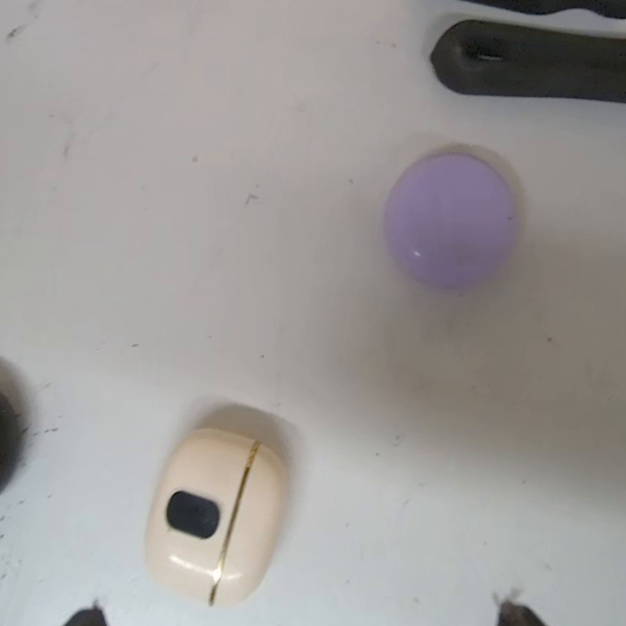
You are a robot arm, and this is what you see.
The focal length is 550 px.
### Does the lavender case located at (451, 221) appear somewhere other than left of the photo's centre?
Yes.

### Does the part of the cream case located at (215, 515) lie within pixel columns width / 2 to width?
No.

